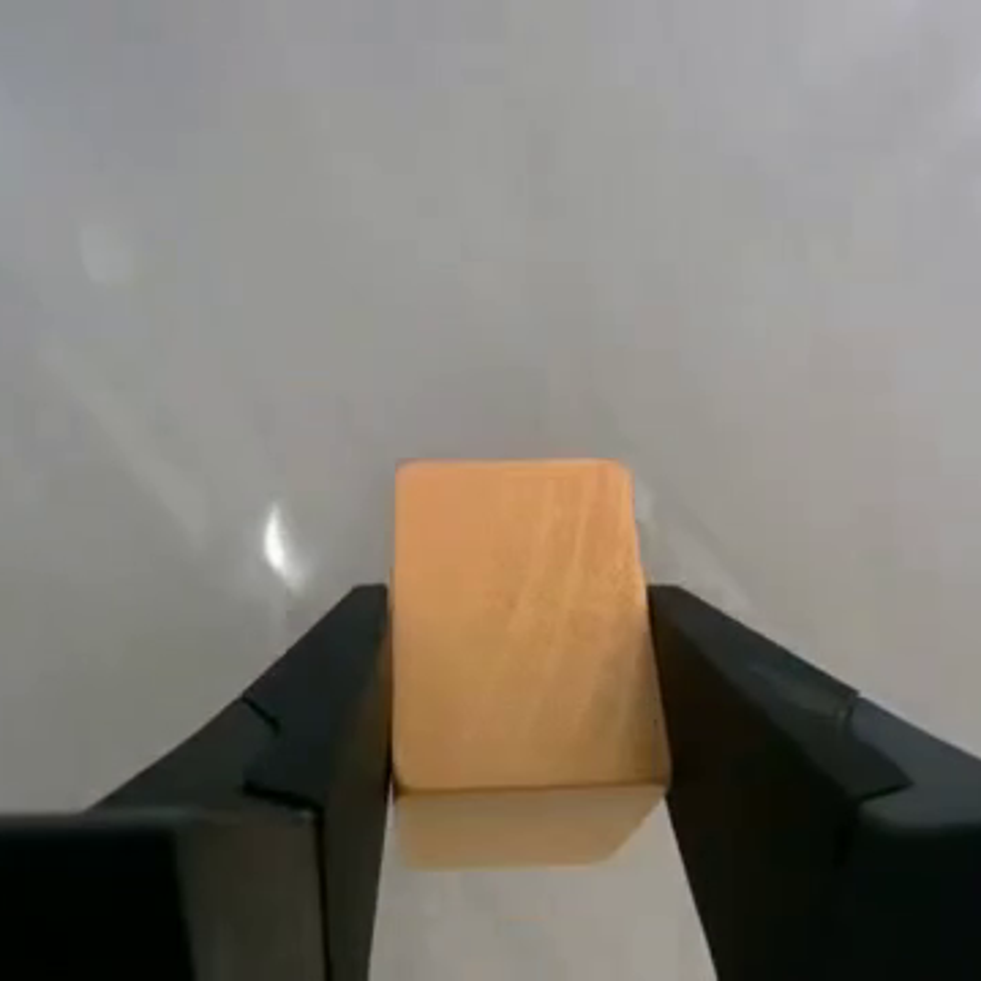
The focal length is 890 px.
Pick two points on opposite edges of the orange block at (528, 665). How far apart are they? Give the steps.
Real size ≈ 5.3 cm
Opposite edges: (524, 462), (532, 865)
Size in pixels = √((532 − 524)² + (865 − 462)²) = 403 px
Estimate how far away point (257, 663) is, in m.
0.15
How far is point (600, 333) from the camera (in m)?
0.16
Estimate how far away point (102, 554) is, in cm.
15.5
